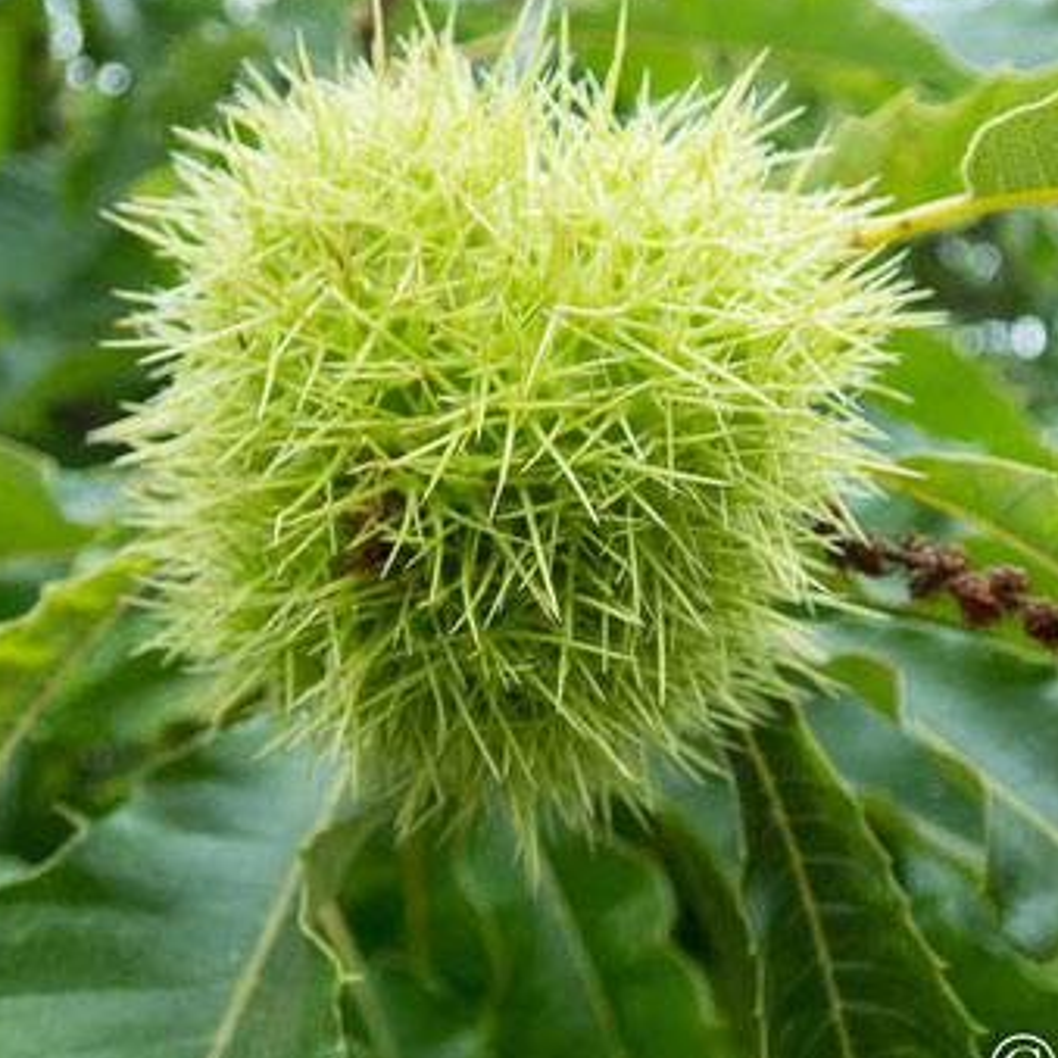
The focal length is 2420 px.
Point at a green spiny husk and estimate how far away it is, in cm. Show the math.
Pixel: (497, 419)
Opposite edges: (485, 800), (510, 51)
Apparent span = √((510 − 485)² + (800 − 51)²) = 749 px
Physical span ≈ 6.2 cm
Depth = focal length × physical span / apparent span = 2420 × 6.2 / 749 = 20.0 cm
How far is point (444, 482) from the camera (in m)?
0.194
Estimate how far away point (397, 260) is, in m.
0.197
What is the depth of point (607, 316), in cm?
19.4
